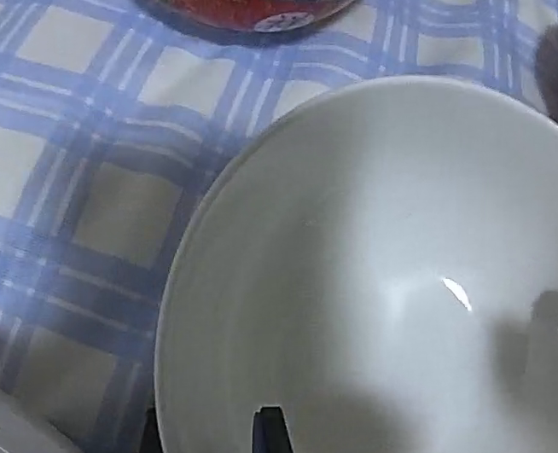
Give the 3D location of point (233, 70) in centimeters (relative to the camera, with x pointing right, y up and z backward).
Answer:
(-1.6, 5.9, -19.1)

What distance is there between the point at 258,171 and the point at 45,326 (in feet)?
0.272

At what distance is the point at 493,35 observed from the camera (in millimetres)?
221

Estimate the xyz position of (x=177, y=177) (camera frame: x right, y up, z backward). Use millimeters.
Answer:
(-33, 17, -170)

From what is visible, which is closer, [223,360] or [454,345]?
[223,360]

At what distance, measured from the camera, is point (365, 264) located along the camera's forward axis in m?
0.160

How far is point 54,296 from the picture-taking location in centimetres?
15.0

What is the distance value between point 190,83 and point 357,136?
7.7cm

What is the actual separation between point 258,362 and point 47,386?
0.064m

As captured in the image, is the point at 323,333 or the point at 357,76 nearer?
the point at 323,333

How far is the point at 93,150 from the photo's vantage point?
0.166m

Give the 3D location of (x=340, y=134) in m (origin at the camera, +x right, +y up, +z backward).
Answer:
(0.016, 0.023, -0.132)

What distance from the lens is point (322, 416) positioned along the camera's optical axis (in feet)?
0.489

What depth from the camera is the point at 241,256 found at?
5.00 inches

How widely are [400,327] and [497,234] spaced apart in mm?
43

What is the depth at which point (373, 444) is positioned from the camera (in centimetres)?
15.0

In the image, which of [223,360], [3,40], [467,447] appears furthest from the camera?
[3,40]

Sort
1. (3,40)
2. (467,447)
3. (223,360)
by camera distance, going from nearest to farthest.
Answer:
(223,360)
(467,447)
(3,40)

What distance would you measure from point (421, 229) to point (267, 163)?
0.196ft

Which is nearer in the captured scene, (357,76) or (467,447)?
(467,447)

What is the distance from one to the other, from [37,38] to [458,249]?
16.7 centimetres

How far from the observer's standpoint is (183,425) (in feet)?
0.316

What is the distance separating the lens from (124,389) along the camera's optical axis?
14.6 cm
